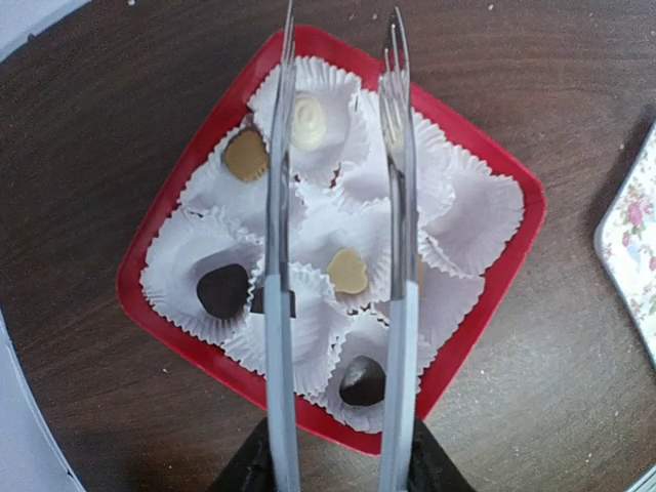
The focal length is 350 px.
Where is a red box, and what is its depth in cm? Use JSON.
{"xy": [210, 360], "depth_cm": 17.4}
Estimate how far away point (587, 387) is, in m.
0.244
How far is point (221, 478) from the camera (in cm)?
6.2
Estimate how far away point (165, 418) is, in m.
0.216
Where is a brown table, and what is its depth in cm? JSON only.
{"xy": [533, 431], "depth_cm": 24.0}
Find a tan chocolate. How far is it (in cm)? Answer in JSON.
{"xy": [345, 273], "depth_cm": 20.5}
